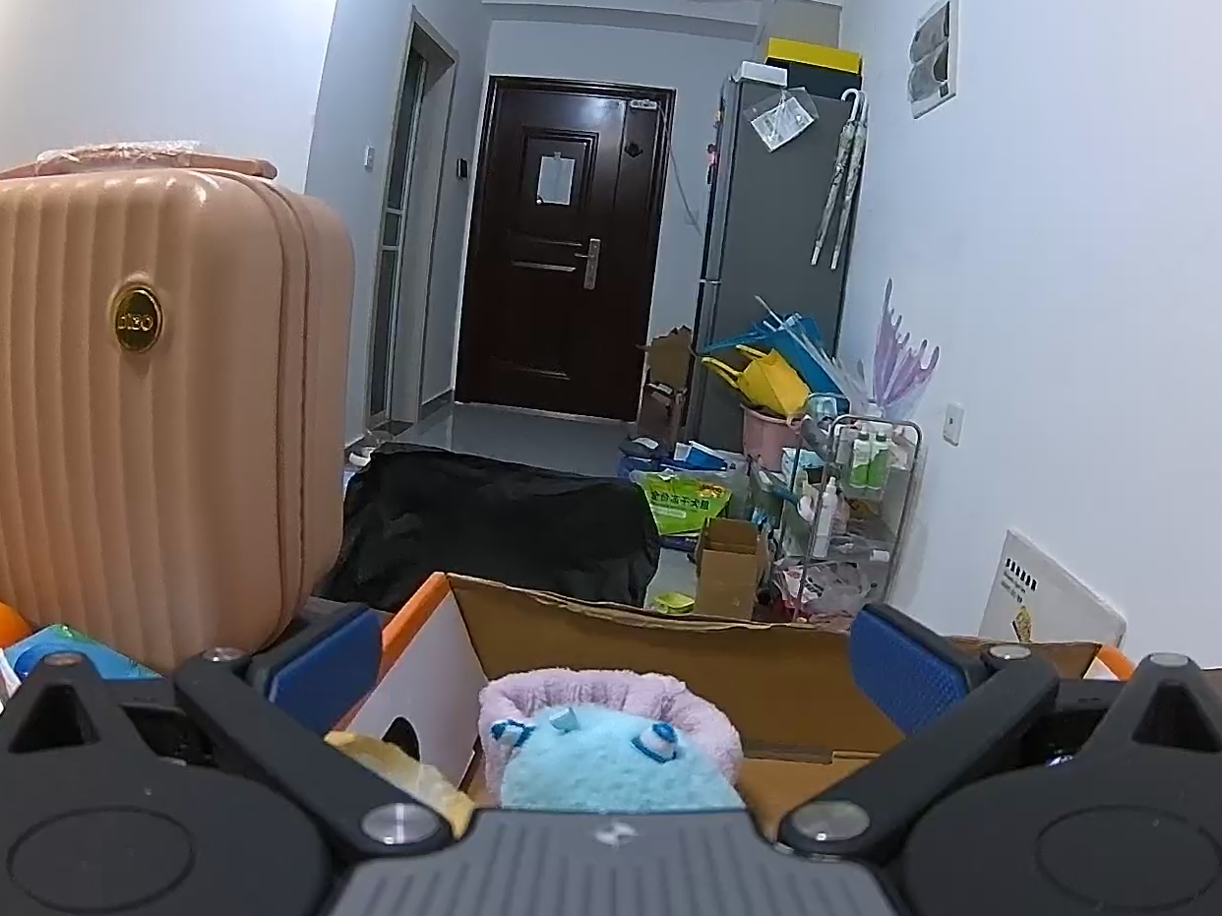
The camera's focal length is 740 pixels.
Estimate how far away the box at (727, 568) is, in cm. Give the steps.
Actual size ≈ 18.4 cm
Edge pixels: (697, 565), (763, 572)
Size in the image = √((763 - 697)² + (572 - 565)²) = 66 px
Depth = focal length × actual size / size in the image = 740 × 18.4 / 66 = 206.3 cm
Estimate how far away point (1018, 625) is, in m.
1.15
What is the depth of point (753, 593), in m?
1.95
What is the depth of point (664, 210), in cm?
435.5
